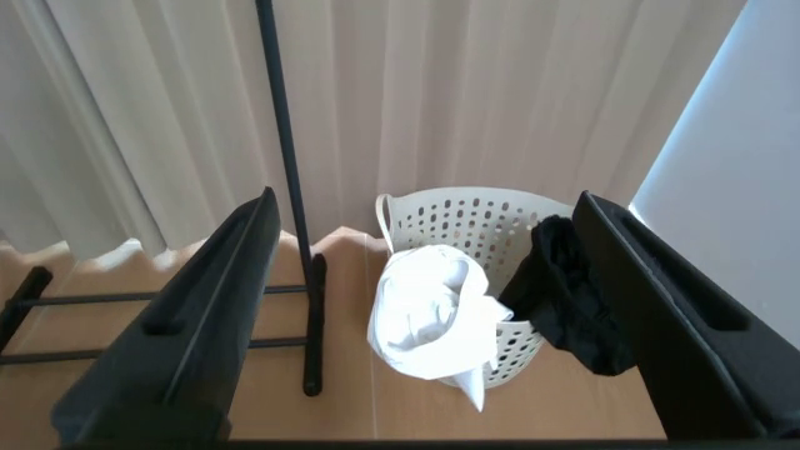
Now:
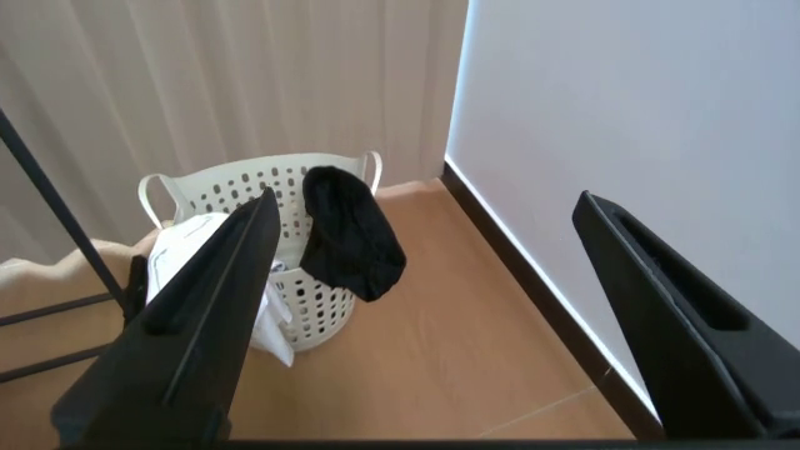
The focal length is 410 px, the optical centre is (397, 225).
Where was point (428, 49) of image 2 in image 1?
[651, 98]
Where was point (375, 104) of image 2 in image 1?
[576, 146]
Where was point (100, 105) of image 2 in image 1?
[327, 114]
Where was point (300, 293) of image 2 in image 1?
[511, 342]
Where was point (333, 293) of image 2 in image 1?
[534, 346]
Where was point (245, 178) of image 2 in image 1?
[447, 204]
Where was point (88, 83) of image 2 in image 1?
[324, 93]
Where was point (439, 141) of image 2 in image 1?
[627, 191]
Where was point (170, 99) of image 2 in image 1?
[391, 117]
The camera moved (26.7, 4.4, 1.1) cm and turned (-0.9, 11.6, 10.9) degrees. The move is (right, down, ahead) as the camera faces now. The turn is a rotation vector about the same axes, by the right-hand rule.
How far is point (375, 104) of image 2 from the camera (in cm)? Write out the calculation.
Match in image 1: (576, 146)
Lens distortion: small
Corrected for the turn = (576, 146) rotated by (0.9, -11.6, -10.9) degrees = (468, 121)
Parallax in x = 468 - 375 = 93 px
Pixels from centre = 468 - 397 = 71 px
Depth = (focal length · move right - pixels from centre · move ahead) / parallax = (410 · 26.7 - 71 · 1.1) / 93 = (10947 - 78.1) / 93 = 10868.9 / 93 = 116.9 cm
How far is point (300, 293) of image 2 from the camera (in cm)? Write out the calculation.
Match in image 1: (511, 342)
Lens distortion: small
Corrected for the turn = (511, 342) rotated by (0.9, -11.6, -10.9) degrees = (444, 316)
Parallax in x = 444 - 300 = 144 px
Pixels from centre = 444 - 397 = 47 px
Depth = (focal length · move right - pixels from centre · move ahead) / parallax = (410 · 26.7 - 47 · 1.1) / 144 = (10947 - 51.7) / 144 = 10895.3 / 144 = 75.7 cm
